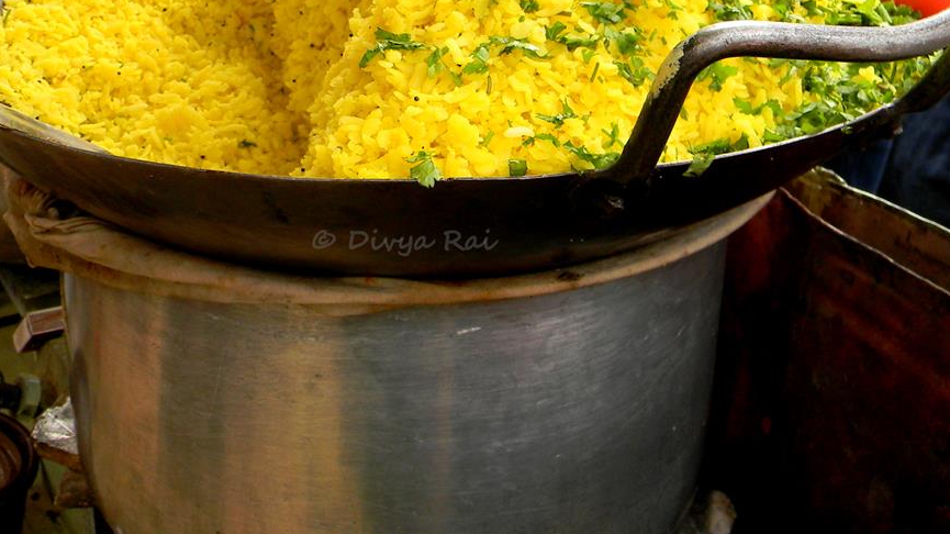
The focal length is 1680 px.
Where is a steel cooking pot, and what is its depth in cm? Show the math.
Location: (391, 423)
Edges: (79, 418), (704, 429)
Size in the image = sqrt((704 - 79)**2 + (429 - 418)**2) = 625 px
Actual size ~ 32.5 cm
Depth = focal length * actual size / size in the image = 1680 * 32.5 / 625 = 87.4 cm
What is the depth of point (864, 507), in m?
1.01
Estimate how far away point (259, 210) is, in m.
0.75
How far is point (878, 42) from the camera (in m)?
0.74
